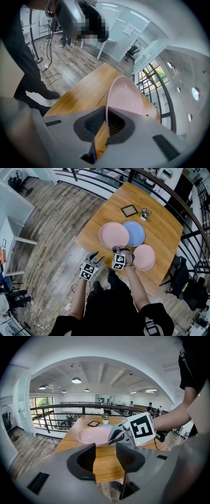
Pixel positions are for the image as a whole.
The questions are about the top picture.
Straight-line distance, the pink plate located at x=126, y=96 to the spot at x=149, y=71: 2.09 m.
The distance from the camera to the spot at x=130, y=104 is 0.17 m.
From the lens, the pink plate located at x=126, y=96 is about 0.18 m away.
